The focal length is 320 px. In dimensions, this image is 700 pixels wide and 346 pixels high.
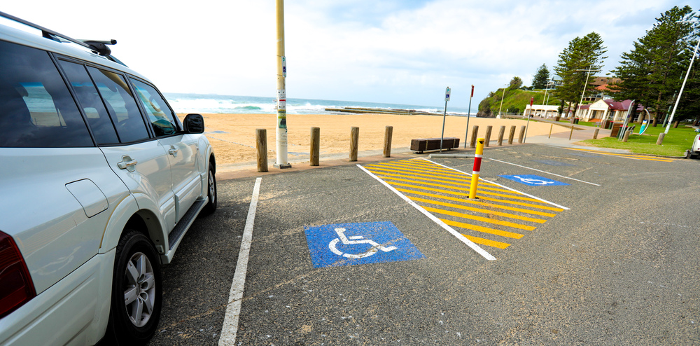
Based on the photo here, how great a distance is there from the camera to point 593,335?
8.50ft

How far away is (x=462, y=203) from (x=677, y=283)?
10.0ft

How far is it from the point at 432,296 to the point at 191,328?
2117 mm

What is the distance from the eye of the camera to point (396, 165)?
10.1 metres

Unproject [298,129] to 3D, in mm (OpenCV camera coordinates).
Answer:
(-3597, -3010, 22375)

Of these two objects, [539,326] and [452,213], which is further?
[452,213]

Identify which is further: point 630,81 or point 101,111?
point 630,81

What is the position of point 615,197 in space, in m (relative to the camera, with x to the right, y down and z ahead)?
(5.87, 0.53, 7.07)

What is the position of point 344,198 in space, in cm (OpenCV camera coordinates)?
(-10, 49, 618)

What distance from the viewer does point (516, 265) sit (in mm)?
3744

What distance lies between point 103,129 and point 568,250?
5.15 metres

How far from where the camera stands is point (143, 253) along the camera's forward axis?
7.47ft

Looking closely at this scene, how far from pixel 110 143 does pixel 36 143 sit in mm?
641

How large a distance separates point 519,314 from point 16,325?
3.29 metres

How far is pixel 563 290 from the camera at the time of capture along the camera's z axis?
325cm

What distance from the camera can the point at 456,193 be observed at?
6812 millimetres

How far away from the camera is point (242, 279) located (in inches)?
128

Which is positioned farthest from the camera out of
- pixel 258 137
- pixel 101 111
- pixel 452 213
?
pixel 258 137

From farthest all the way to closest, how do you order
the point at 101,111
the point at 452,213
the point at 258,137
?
the point at 258,137 > the point at 452,213 > the point at 101,111

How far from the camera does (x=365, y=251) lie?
3.95 metres

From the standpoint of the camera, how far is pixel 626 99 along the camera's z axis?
1871 inches

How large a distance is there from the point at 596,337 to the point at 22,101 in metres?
4.12

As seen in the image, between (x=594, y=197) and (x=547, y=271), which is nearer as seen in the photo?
(x=547, y=271)
